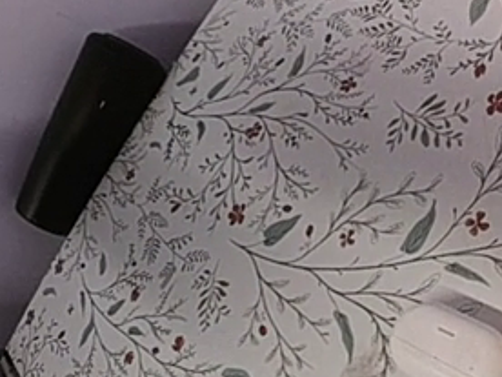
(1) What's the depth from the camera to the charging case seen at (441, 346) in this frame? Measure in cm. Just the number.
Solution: 28.1
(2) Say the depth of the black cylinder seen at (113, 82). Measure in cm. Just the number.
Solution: 60.8
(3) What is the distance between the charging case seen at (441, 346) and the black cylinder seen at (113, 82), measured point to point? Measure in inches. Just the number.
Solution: 17.7
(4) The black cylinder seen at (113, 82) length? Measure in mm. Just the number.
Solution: 213
